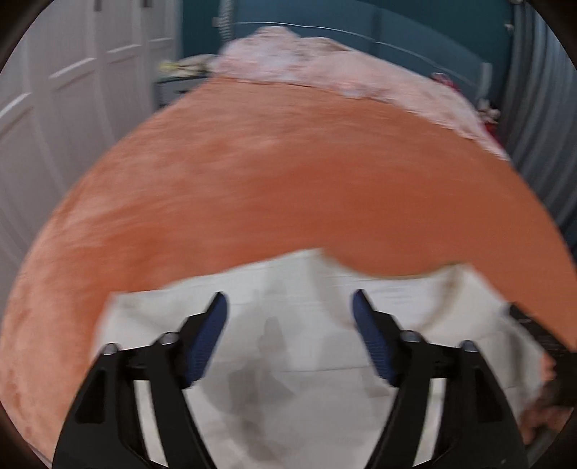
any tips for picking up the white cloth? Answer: Pinch a raised fold or edge of it and lift slowly, so you don't grab the cover underneath as well.
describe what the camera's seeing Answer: A black two-fingered gripper is over a rumpled white cloth on a bed with a rust-orange cover, with a teal headboard, pale panelled doors and a grey curtain behind.
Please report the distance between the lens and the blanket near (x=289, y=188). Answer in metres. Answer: 0.309 metres
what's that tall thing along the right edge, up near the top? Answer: It looks like a grey curtain hanging in folds.
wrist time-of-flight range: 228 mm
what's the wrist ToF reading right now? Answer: 228 mm
